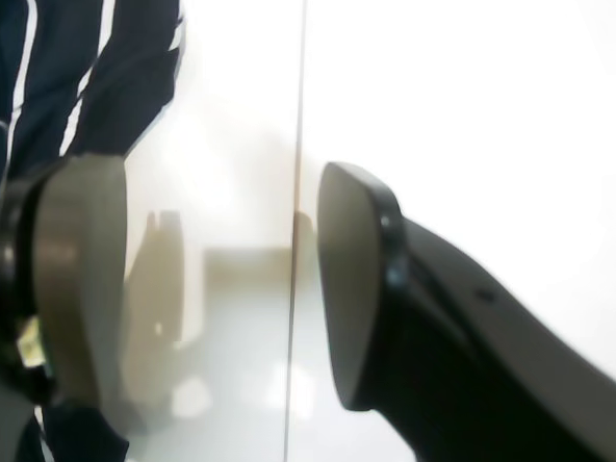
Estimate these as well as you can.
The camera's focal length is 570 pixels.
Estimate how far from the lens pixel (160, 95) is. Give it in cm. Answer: 18.2
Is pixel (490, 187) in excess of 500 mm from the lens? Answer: no
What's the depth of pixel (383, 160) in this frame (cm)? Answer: 19.5
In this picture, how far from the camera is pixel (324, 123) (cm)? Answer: 19.1
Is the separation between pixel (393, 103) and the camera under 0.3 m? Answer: yes
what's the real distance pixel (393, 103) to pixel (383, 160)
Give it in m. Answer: 0.018
